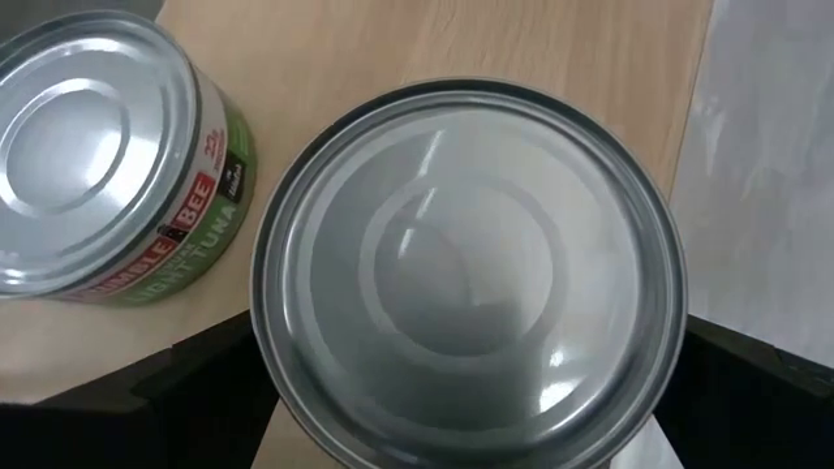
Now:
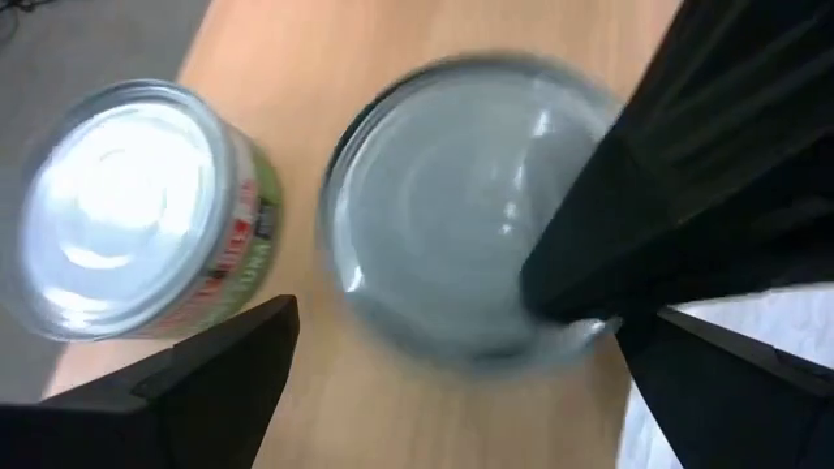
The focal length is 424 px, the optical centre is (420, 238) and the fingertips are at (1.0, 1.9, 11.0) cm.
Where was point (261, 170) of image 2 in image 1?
[233, 124]
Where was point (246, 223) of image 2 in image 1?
[211, 179]
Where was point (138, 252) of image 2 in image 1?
[85, 199]
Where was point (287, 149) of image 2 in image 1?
[263, 112]
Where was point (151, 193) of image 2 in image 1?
[110, 130]
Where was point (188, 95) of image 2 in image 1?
[164, 37]
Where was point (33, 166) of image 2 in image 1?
out of view
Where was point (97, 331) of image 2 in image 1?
[19, 288]
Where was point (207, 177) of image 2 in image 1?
[173, 125]
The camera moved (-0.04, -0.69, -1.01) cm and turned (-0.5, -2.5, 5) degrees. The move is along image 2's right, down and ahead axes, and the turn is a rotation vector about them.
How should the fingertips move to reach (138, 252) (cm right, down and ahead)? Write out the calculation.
In image 1: (85, 199)
Lens distortion: small
Without the rotation = (85, 199) rotated by (0.5, 2.5, -5) degrees = (112, 224)
Disparity in y = 224 - 252 = -28 px
Pixels from centre = 224 - 238 = -14 px
Depth = (focal length * move down - pixels from centre * move ahead) / disparity = (424 * (-0.69) - (-14) * (-1.01)) / (-28) = (-292.56 - 14.14) / (-28) = -306.7 / (-28) = 11.0 cm
Right of the camera = (x - centre x) * depth / focal length = (138 - 420) * 11.0 / 424 = -7.3 cm
Down from the camera = (y - centre y) * depth / focal length = (252 - 238) * 11.0 / 424 = 0.4 cm
From the fingertips = (right, down, depth) - fingertips = (-7.3, 0.4, 11.0) - (1.0, 1.9, 11.0) = (-8.3, -1.5, 0.0) cm
Between the fingers? no
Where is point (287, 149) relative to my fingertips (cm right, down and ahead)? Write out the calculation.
In image 1: (263, 112)
Lens distortion: small
Without the rotation = (263, 112) rotated by (0.5, 2.5, -5) degrees = (273, 123)
Disparity in y = 123 - 149 = -26 px
Pixels from centre = 123 - 238 = -115 px
Depth = (focal length * move down - pixels from centre * move ahead) / disparity = (424 * (-0.69) - (-115) * (-1.01)) / (-26) = (-292.56 - 116.15) / (-26) = -408.71 / (-26) = 15.7 cm
Right of the camera = (x - centre x) * depth / focal length = (287 - 420) * 15.7 / 424 = -4.9 cm
Down from the camera = (y - centre y) * depth / focal length = (149 - 238) * 15.7 / 424 = -3.3 cm
From the fingertips = (right, down, depth) - fingertips = (-4.9, -3.3, 15.7) - (1.0, 1.9, 11.0) = (-5.9, -5.2, 4.7) cm
Between the fingers? no
